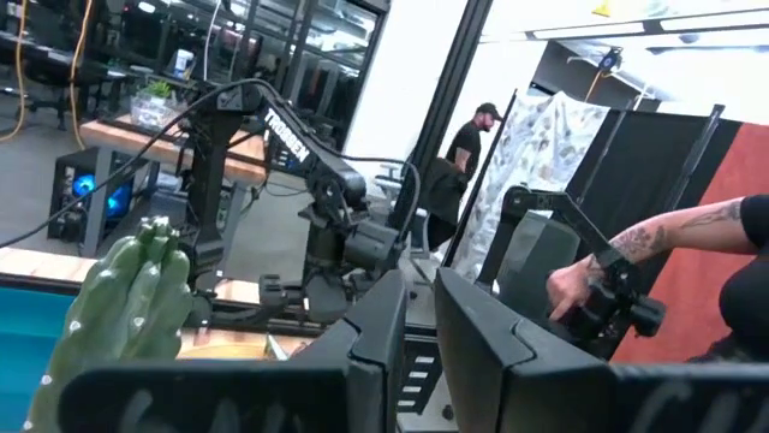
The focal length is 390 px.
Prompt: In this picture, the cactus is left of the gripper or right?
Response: Left.

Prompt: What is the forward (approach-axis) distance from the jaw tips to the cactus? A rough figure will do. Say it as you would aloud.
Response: Eighty-nine millimetres.

